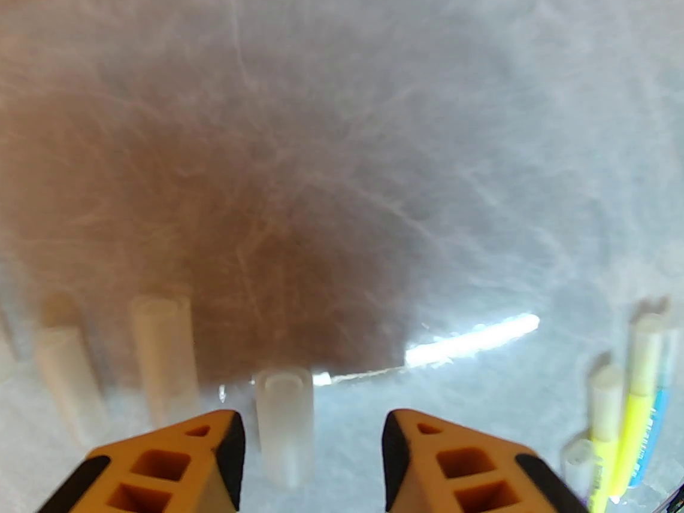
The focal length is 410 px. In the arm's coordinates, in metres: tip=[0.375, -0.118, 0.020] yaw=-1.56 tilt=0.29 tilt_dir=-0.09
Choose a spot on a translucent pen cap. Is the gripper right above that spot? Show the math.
Translucent pen cap: at (283, 409)
Where the gripper would land: (281, 380)
Error right in the picture ≈ 0.000 m
Error up in the picture ≈ -0.011 m
Picture right, in the arm's axes = (cos(yaw), sin(yaw)) = (cos(-1.56), sin(-1.56)) = (0.011, -1.000)
Picture up, in the arm's axes = (-sin(yaw), cos(yaw)) = (1.000, 0.011)
Move = error right × picture right + error up × picture up = 0.000 × (0.011, -1.000) + (-0.011) × (1.000, 0.011) = (-0.011, 0.000) m
Goal = tip + move = (0.375, -0.118) + (-0.011, 0.000) = (0.364, -0.118) m
Distance to move = √((-0.011)² + 0.000²) = 0.011 m
Lined up (within 0.02 m)? 0.011 < 0.02, so yes
